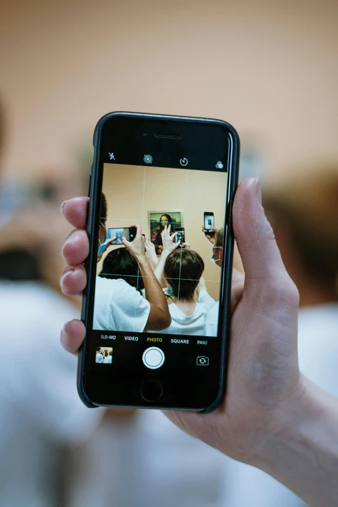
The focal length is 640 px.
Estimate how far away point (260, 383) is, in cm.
30.1
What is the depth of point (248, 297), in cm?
30.9
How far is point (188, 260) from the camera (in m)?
0.30
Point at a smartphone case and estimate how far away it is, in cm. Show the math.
Location: (225, 261)
Edge pixels: (152, 406), (170, 116)
Size in the image = √((170 − 152)² + (406 − 116)²) = 291 px
Actual size ≈ 13.8 cm
Depth = focal length × actual size ÷ size in the image = 640 × 13.8 ÷ 291 = 30.4 cm
